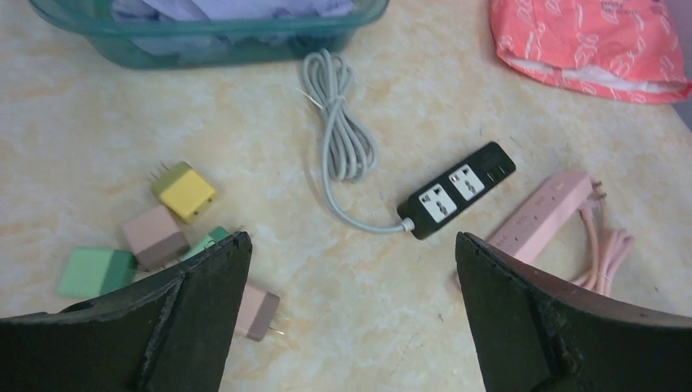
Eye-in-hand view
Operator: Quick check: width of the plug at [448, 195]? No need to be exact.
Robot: 2 in
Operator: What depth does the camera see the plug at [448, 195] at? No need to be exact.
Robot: 15 in
